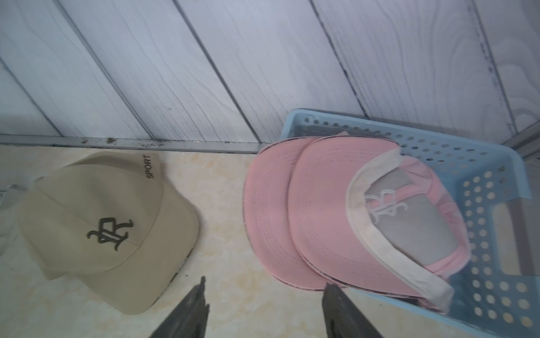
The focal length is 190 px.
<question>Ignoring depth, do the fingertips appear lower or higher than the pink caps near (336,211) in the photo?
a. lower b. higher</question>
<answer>a</answer>
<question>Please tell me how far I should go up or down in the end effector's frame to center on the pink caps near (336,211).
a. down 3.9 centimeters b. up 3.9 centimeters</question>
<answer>a</answer>
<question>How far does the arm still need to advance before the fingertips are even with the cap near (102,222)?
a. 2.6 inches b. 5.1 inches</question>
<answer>b</answer>
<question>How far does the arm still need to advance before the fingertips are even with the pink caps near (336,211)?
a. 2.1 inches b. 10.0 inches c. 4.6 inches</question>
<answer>c</answer>
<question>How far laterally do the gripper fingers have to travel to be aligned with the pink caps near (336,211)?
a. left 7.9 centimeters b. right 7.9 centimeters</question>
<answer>b</answer>
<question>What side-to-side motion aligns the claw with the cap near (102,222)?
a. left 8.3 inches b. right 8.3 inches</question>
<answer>a</answer>
